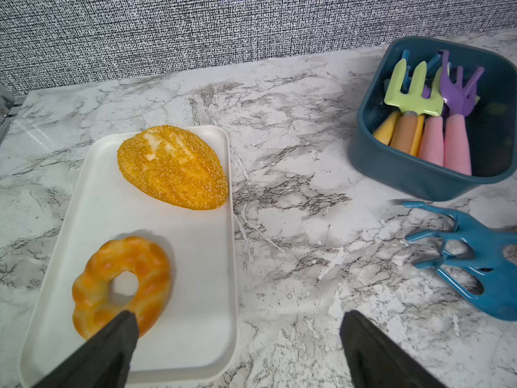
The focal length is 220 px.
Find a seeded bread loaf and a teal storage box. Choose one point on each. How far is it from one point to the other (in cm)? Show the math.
Seeded bread loaf: pixel (172, 168), depth ≈ 25.7 cm
Teal storage box: pixel (404, 178), depth ≈ 25.7 cm
Difference across the image ≈ 27.4 cm
Depth difference = 25.7 − 25.7 = 0.0 cm
Distance = √(difference across the image² + depth difference²) = √(27.4² + 0.0²) = 27.4 cm
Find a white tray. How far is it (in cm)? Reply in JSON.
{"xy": [202, 268], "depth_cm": 25.0}
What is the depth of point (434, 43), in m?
0.321
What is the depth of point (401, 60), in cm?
31.2
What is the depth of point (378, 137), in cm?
27.6
